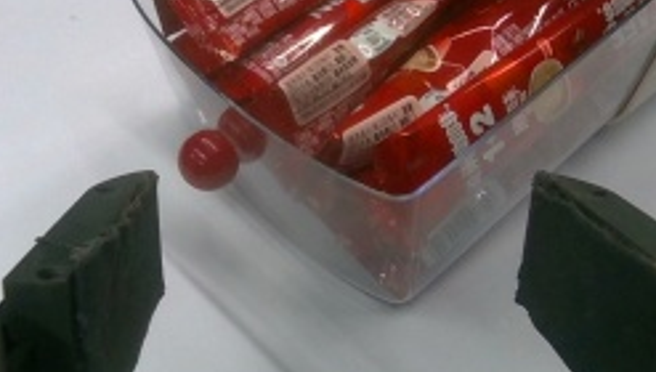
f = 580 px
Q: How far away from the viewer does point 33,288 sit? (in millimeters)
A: 63 millimeters
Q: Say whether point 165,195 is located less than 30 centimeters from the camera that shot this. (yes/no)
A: yes
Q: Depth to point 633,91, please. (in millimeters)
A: 194 millimeters
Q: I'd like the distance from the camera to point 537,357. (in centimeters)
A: 16.4 centimeters
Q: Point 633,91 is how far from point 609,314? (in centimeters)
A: 13.8 centimeters
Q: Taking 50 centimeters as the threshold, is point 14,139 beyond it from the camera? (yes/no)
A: no
